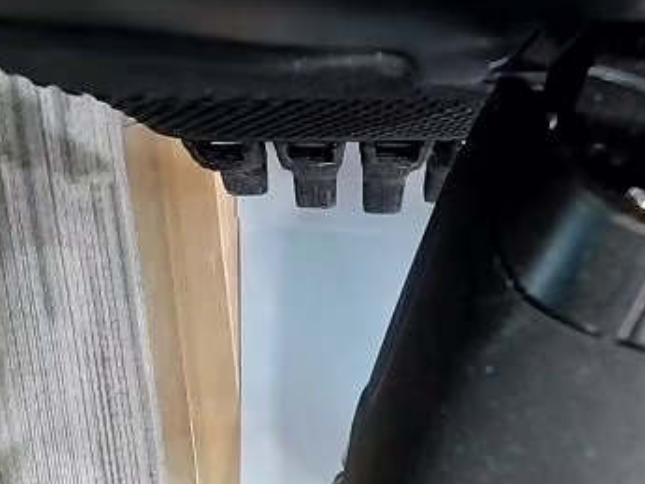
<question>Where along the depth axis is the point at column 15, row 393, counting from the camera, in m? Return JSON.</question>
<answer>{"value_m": 0.613}</answer>
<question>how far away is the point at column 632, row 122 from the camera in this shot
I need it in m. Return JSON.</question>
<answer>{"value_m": 0.059}</answer>
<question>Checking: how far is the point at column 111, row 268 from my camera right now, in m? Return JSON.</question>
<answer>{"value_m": 0.665}</answer>
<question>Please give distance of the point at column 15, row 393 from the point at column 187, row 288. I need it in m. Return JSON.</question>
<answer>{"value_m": 0.201}</answer>
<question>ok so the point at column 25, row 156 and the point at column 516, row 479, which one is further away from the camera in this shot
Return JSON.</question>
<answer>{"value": "point at column 25, row 156"}</answer>
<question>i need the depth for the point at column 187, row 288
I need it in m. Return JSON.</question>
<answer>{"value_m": 0.622}</answer>
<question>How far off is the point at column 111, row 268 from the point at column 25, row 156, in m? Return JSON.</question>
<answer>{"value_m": 0.147}</answer>
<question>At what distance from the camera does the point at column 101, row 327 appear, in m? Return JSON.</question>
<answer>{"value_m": 0.663}</answer>
